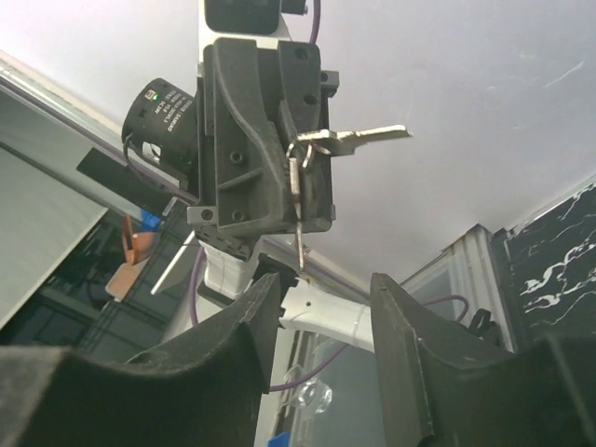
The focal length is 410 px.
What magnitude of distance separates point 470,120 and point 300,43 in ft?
1.663

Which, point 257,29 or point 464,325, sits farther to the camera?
point 464,325

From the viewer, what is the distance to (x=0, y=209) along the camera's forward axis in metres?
2.770

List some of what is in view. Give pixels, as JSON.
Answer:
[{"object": "key", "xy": [351, 139]}]

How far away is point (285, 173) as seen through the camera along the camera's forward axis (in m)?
0.153

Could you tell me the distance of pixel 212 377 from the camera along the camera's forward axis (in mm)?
64

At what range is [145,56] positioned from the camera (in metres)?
0.659

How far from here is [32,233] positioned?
277.7cm

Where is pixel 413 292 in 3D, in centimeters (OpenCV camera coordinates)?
(24.5, 14.7, 83.8)

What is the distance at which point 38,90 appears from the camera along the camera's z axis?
2.353ft

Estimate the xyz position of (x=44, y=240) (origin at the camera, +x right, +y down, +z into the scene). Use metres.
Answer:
(-1.665, 0.114, 2.783)

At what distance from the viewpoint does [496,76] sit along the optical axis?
582 mm

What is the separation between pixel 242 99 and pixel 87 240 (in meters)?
3.108

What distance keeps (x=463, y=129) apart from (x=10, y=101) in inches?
139.72

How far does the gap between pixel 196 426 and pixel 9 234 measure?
10.573ft

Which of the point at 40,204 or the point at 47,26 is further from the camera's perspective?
the point at 40,204

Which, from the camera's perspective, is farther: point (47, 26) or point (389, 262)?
point (389, 262)

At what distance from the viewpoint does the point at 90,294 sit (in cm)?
277.0
